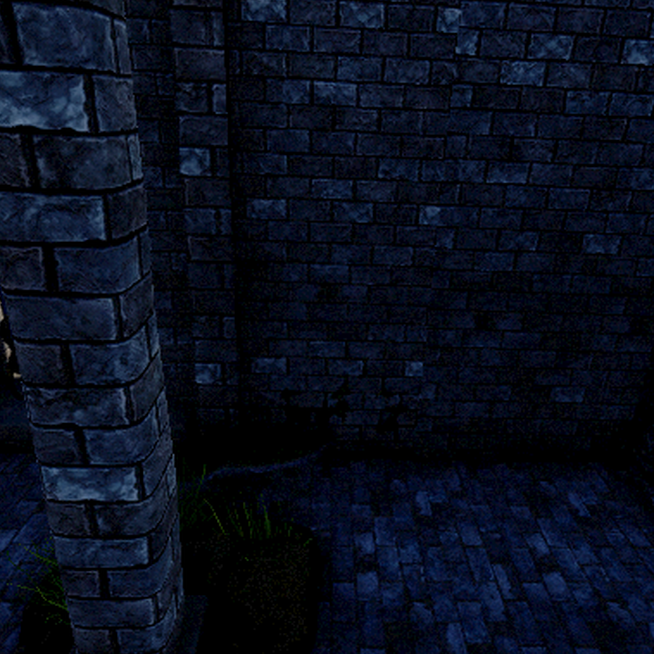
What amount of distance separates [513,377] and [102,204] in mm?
4388

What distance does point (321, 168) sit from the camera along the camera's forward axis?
4719mm

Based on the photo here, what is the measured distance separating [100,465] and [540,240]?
160 inches

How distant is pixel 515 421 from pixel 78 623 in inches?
169

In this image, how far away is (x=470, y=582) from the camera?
14.0 feet

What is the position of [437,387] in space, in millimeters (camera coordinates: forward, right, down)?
(5470, 1120, 613)

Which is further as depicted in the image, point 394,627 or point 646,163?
point 646,163

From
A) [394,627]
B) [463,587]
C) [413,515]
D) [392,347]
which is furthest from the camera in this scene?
[392,347]

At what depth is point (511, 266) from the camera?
197 inches

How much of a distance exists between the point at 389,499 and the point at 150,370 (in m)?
3.29

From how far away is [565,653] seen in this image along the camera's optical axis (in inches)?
145

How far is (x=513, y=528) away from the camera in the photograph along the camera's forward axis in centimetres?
482

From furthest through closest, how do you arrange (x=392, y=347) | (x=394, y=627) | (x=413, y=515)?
(x=392, y=347), (x=413, y=515), (x=394, y=627)

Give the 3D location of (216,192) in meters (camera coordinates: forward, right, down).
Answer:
(4.73, -0.92, -1.12)

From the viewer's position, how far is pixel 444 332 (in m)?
5.25

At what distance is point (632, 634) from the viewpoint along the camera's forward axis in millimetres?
3823

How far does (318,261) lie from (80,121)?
3.14 metres

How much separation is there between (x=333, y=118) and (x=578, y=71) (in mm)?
2015

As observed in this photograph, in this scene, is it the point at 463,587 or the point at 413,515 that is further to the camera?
the point at 413,515

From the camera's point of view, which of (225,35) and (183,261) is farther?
(183,261)

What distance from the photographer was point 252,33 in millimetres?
4365

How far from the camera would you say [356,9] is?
4.29 m

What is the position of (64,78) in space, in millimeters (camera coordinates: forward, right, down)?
(1924, -873, -830)
